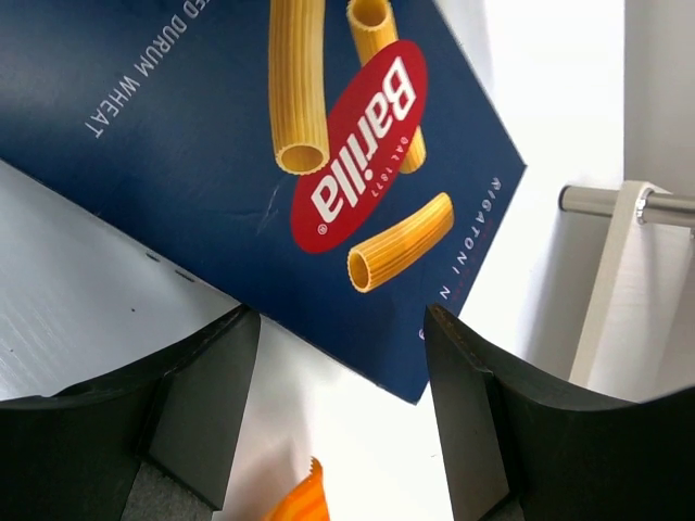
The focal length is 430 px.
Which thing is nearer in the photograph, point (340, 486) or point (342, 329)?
point (342, 329)

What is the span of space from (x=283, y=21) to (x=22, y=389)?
0.579 ft

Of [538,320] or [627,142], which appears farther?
[627,142]

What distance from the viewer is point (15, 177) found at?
0.156m

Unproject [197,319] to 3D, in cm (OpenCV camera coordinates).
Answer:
(-7.9, 3.1, 21.1)

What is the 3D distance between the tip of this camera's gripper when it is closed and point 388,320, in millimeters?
20

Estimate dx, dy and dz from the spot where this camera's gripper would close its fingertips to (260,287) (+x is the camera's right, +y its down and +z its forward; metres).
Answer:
(-0.023, -0.010, -0.024)

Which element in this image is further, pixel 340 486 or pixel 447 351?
pixel 340 486

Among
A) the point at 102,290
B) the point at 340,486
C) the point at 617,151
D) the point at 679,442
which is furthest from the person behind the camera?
the point at 617,151

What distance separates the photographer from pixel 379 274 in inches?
5.86

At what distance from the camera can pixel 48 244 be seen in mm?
167

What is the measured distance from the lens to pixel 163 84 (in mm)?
98

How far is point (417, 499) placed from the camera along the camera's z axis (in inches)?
14.48

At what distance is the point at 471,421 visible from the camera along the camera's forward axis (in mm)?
88

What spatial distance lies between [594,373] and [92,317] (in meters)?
0.377

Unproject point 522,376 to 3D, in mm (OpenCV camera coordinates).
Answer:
(33, 23, 84)

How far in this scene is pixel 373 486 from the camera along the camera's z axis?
32.6 cm

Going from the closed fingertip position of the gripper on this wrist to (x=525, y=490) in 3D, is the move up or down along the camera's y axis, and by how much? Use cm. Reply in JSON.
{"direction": "down", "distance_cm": 1.7}

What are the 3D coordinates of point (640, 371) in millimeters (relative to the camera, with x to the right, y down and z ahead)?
(301, 121, 448)

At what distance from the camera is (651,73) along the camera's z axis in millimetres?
434

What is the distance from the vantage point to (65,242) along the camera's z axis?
17.0cm

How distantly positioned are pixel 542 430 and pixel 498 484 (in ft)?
0.074

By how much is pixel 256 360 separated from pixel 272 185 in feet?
0.478

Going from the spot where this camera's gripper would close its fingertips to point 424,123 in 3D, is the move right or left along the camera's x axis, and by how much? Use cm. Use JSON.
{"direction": "right", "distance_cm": 2.9}

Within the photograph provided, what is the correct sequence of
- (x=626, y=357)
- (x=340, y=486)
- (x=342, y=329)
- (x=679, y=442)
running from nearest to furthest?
(x=679, y=442), (x=342, y=329), (x=340, y=486), (x=626, y=357)

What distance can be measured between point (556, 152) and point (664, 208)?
9.6 cm

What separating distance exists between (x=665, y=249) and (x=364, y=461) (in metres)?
0.345
